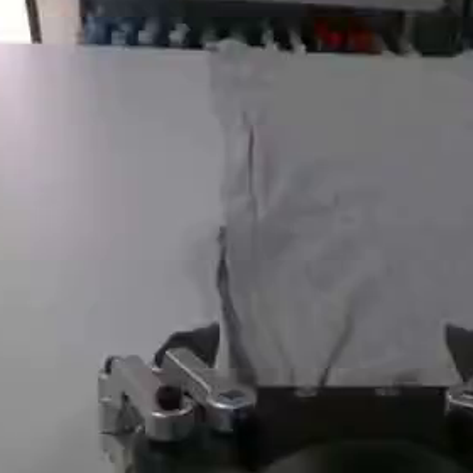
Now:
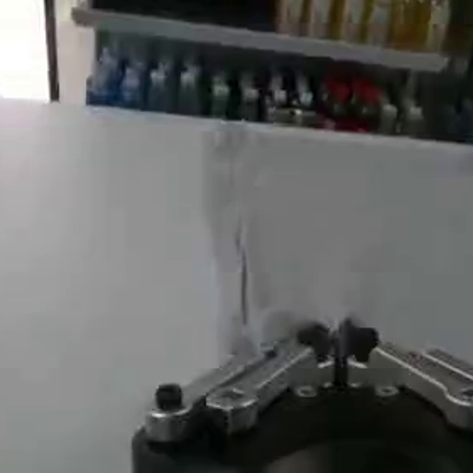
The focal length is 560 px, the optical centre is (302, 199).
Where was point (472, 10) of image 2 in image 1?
out of view
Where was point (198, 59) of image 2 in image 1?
[185, 19]
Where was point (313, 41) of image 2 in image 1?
out of view
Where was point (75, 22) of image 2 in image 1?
out of view
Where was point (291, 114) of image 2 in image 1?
hidden
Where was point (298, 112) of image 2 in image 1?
hidden
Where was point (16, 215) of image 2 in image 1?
out of view
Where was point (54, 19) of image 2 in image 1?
out of view
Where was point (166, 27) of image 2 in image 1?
out of view
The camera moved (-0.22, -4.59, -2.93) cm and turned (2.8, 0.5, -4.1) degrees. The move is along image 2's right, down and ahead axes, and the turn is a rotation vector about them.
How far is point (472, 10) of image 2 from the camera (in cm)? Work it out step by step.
Same point in image 1: out of view, so can't triangulate
Estimated depth ≈ 128.7 cm
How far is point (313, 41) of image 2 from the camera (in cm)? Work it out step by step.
Same point in image 1: out of view, so can't triangulate
Estimated depth ≈ 130.8 cm
